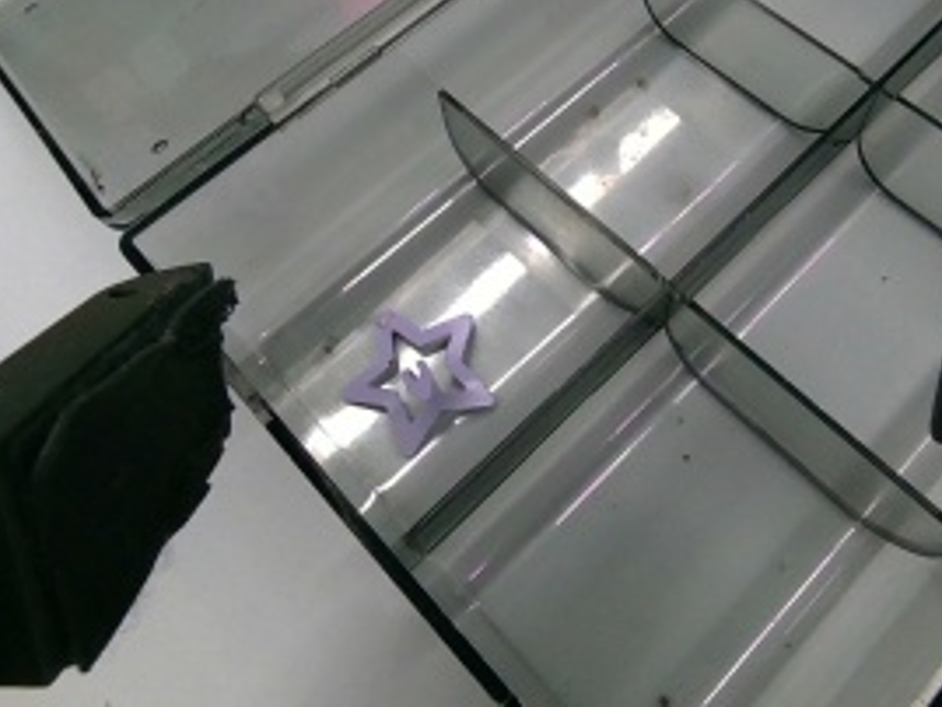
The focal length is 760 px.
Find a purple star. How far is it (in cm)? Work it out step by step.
Position in the image: (449, 334)
Edges: (362, 405), (469, 339)
Apparent size = sqrt((469 - 362)^2 + (405 - 339)^2) = 126 px
Real size ≈ 2.5 cm
Distance = focal length * real size / apparent size = 760 * 2.5 / 126 = 15.1 cm
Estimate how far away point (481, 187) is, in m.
0.17
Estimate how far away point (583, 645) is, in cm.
13.0
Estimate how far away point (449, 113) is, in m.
0.15
